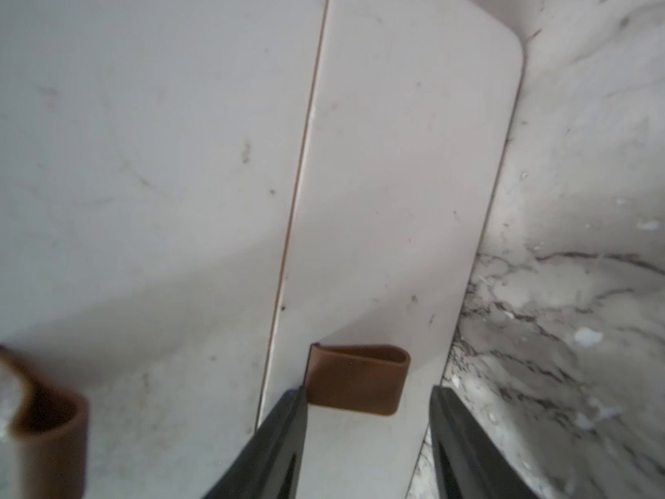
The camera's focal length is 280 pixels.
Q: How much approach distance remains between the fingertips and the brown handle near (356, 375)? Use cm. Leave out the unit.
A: 0.5
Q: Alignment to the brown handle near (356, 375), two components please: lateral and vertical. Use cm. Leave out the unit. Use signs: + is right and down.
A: (-0.2, -0.8)
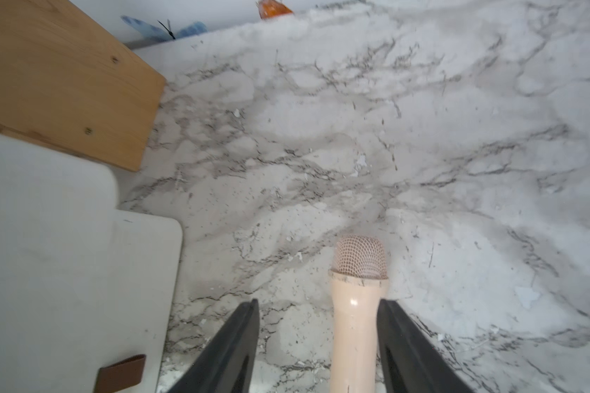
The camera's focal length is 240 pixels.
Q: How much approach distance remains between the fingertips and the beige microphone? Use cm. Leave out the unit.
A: 6.3
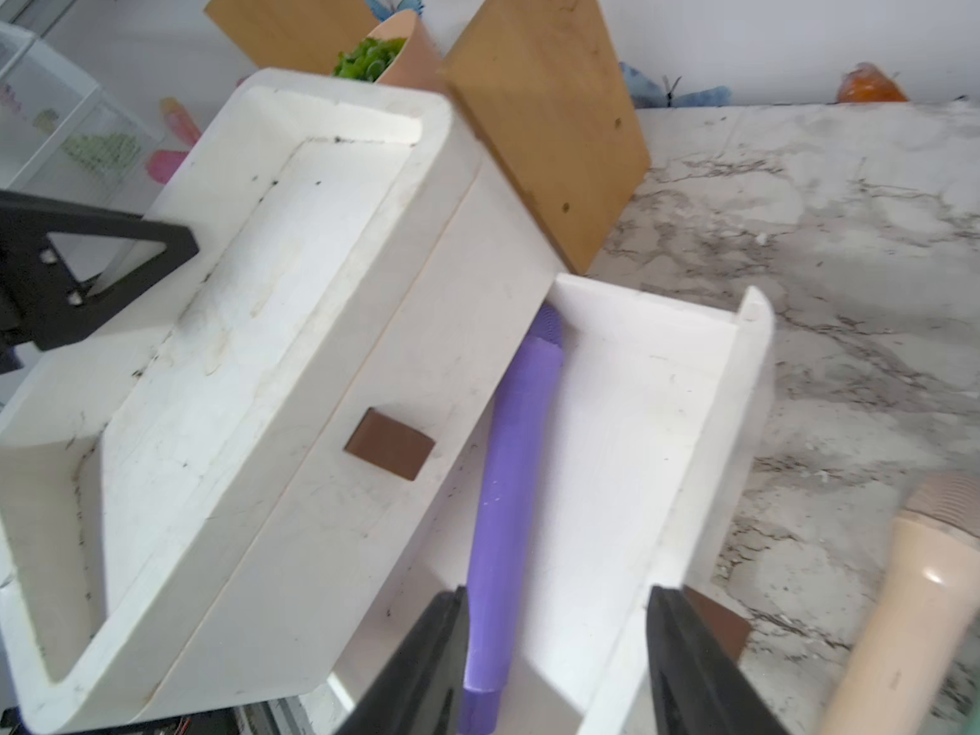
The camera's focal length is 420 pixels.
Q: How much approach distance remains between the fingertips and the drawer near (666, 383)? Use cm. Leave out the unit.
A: 17.7
